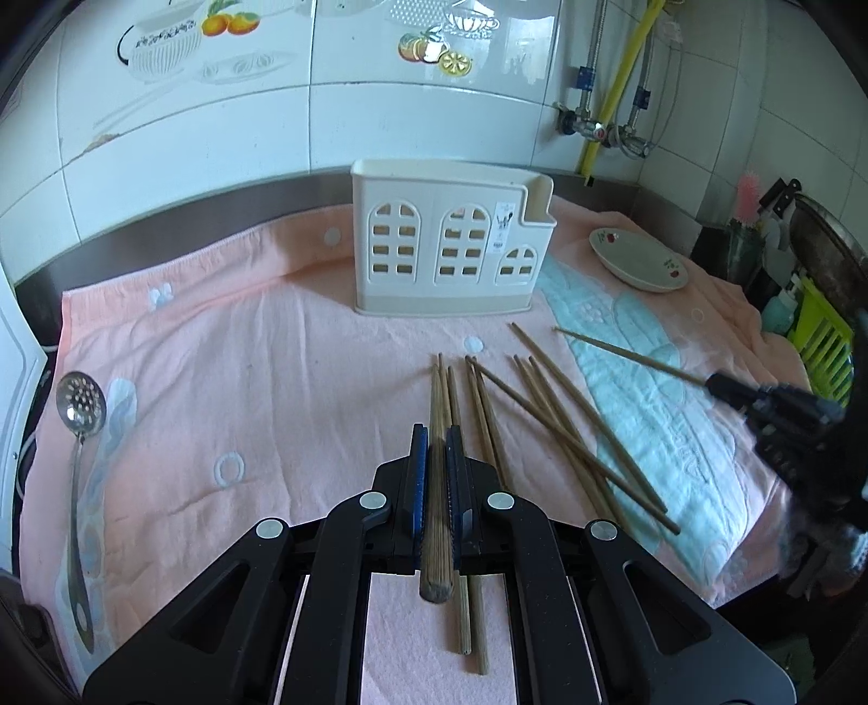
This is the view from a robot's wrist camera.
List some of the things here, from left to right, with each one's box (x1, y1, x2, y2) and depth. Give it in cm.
- white plastic basket: [352, 160, 556, 316], 27.8 cm
- white plate: [590, 228, 688, 293], 49.0 cm

